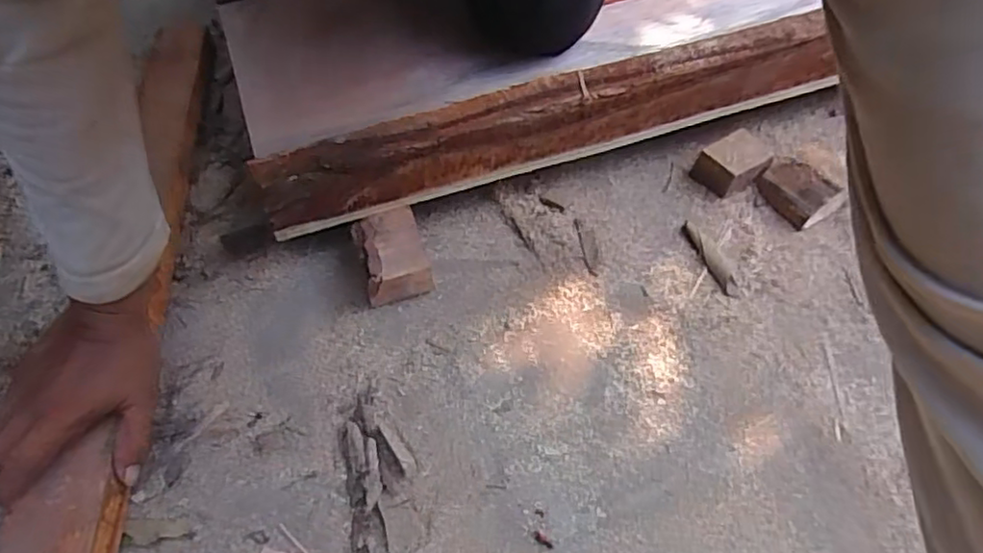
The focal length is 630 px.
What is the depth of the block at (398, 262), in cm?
56.3
